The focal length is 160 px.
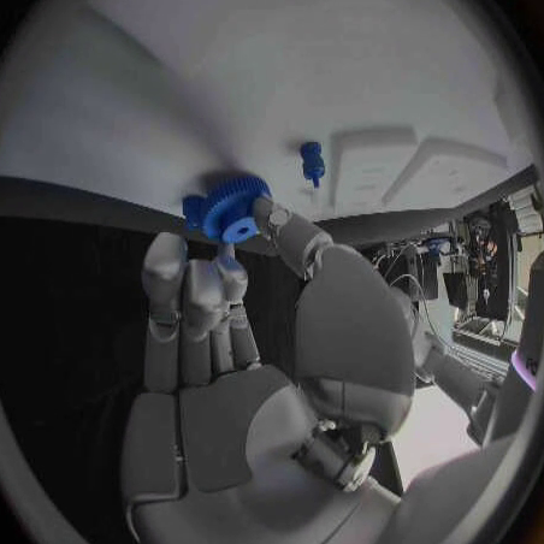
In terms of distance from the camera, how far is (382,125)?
0.219ft

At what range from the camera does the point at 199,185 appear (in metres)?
0.12

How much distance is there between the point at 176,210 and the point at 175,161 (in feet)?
0.24

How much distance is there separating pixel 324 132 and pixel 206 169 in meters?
0.08

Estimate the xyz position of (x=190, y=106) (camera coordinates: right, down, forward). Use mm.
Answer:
(-35, -60, 53)

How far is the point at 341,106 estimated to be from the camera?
60 mm

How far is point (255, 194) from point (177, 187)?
0.215 feet

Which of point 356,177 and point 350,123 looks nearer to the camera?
point 350,123

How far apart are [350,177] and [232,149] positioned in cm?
9.1

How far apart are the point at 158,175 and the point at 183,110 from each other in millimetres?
55

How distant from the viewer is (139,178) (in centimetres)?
8.6

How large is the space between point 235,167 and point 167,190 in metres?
0.06

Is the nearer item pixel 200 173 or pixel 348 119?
pixel 348 119

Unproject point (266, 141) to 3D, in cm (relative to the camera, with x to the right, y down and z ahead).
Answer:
(-0.2, -6.2, 8.5)

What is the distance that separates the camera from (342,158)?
0.09 m

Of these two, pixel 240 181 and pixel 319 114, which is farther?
pixel 240 181

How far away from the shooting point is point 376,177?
0.369ft

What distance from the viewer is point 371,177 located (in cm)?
11.3

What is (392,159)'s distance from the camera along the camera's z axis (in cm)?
8.6

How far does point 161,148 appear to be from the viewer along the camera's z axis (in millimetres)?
70

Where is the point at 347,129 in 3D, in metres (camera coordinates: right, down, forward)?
(0.044, -0.065, 0.075)
